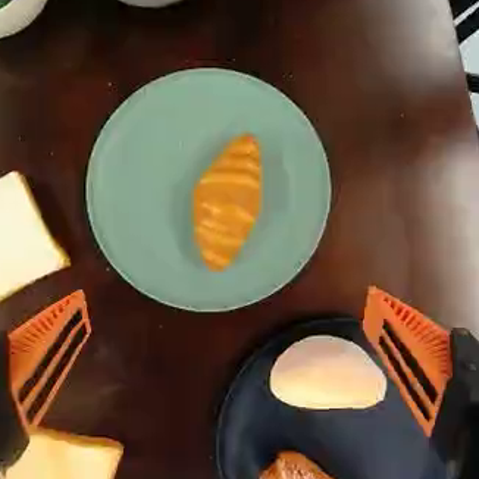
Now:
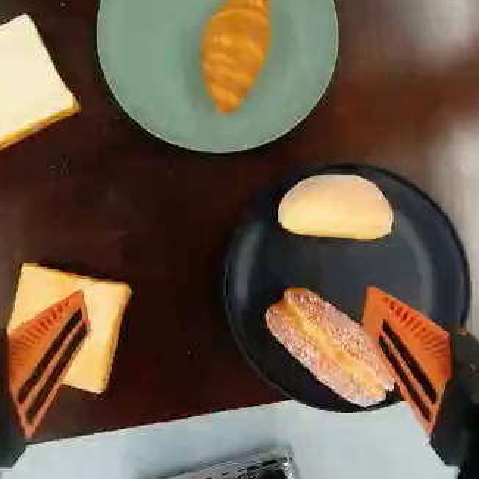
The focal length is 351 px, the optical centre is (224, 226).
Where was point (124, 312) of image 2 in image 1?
[115, 474]
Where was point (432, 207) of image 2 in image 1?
hidden
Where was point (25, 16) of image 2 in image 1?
[14, 174]
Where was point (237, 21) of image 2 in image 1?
[228, 192]
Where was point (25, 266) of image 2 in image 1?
hidden
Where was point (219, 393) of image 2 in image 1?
out of view
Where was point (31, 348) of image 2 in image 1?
on the gripper
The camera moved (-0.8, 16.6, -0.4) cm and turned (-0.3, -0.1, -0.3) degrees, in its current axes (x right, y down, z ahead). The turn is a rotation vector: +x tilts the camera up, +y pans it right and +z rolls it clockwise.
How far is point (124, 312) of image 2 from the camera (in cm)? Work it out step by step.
In image 1: (115, 474)
Lens distortion: small
Corrected for the turn = (115, 474) rotated by (0.3, 0.1, 0.3) degrees = (115, 471)
Disparity in y = 471 - 312 = 159 px
Pixels from centre = 471 - 226 = 245 px
Depth = (focal length * move down - pixels from centre * move ahead) / disparity = (351 * 16.6 - 245 * (-0.4)) / 159 = (5826.6 - (-98)) / 159 = 5924.6 / 159 = 37.3 cm
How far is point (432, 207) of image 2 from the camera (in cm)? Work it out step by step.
In image 1: hidden, so can't triangulate
Depth: about 37.2 cm
